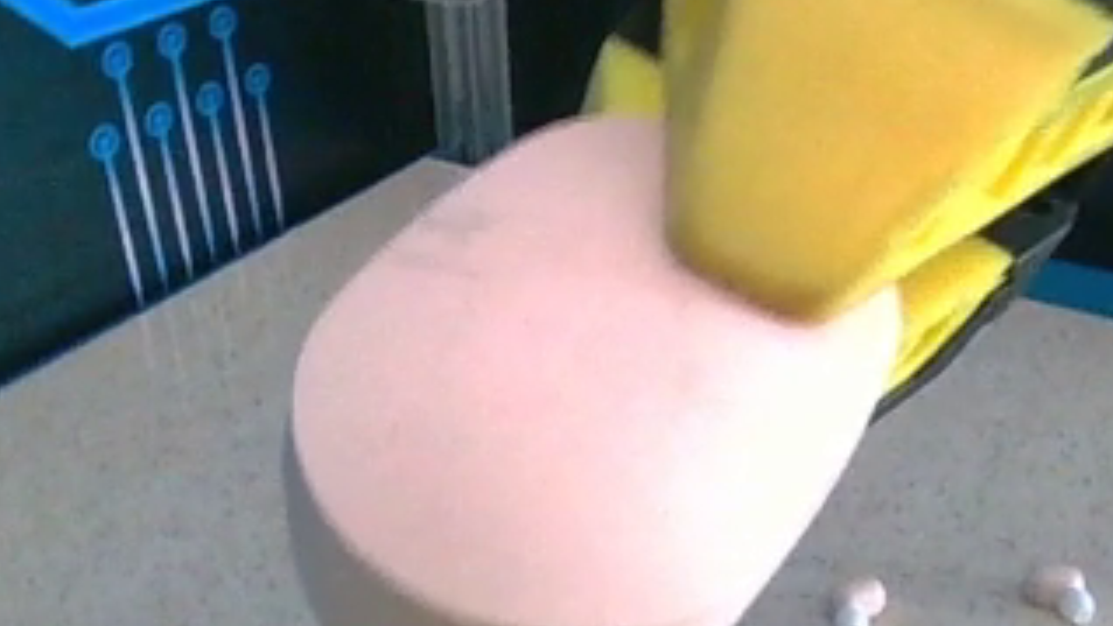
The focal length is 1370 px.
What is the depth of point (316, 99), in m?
0.835
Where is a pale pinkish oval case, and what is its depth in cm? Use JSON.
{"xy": [568, 452], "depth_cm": 9.9}
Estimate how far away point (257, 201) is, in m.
0.812
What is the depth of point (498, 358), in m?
0.103
